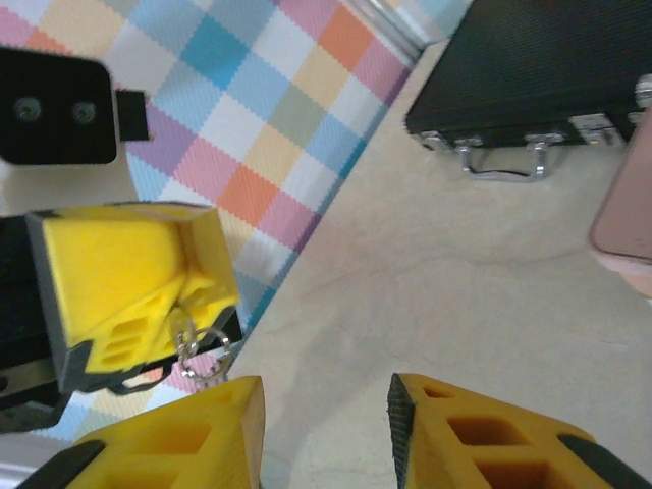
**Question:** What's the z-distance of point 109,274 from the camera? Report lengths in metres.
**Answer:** 0.099 metres

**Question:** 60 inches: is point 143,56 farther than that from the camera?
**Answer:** no

